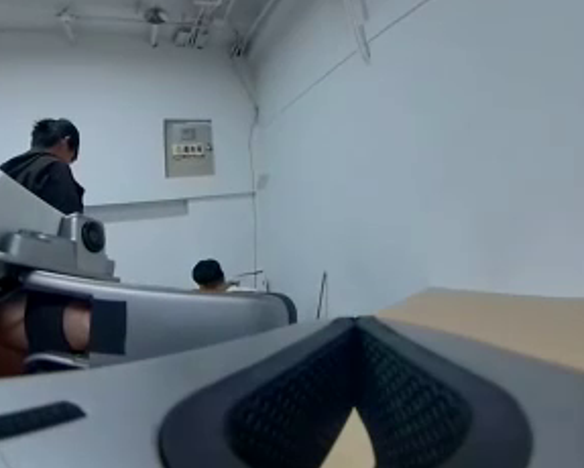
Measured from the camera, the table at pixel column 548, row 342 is 64.7 cm away.
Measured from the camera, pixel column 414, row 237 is 142.8 cm away.
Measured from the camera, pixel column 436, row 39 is 108.3 cm away.
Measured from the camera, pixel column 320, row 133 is 200.1 cm away.
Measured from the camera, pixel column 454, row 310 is 104.4 cm away.
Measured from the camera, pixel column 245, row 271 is 305.4 cm away.
